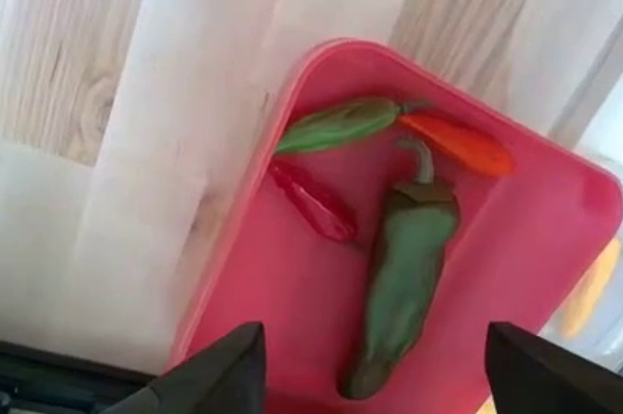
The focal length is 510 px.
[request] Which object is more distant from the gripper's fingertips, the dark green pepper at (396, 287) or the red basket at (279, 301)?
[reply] red basket
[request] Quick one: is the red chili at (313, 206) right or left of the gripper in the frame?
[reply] left
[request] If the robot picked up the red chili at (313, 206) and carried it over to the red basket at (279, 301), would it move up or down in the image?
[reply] down
